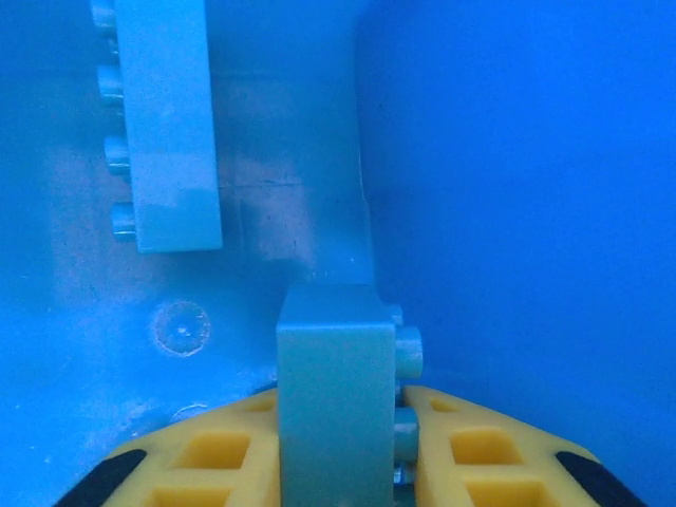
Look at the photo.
Checking: how far is the surface at (325, 50) from my camera right now?
=> 129 mm.
Please report the distance between the lens and the surface at (16, 141).
=> 110 mm.
Depth difference? the surface at (188, 302) vs. the surface at (202, 417).
=> 50 mm.
Quick one: how much further out is the surface at (39, 31) than the surface at (447, 455)?
=> 46 mm.
The surface at (453, 411) is how far from the camera?
=> 76 mm.
how far the surface at (188, 302) from the surface at (202, 417)
=> 56 mm.
How far is the surface at (325, 50) from the surface at (39, 31)?
=> 78 mm.
